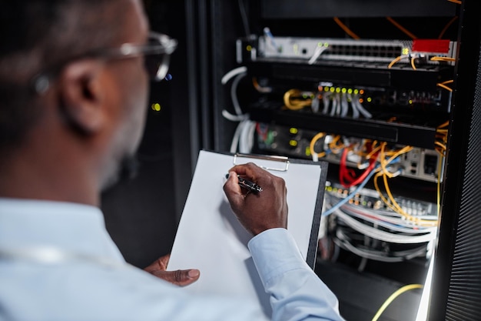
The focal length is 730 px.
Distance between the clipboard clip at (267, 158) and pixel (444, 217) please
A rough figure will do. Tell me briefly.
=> Best guess: 297 millimeters.
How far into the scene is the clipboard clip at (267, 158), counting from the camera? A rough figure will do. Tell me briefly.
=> Around 1194 millimeters.
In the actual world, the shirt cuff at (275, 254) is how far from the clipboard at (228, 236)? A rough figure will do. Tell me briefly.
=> Estimated: 123 millimeters.
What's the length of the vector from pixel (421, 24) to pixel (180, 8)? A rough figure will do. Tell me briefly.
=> Close to 487 millimeters.
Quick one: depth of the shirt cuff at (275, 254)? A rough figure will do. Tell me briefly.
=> 1041 millimeters or so.
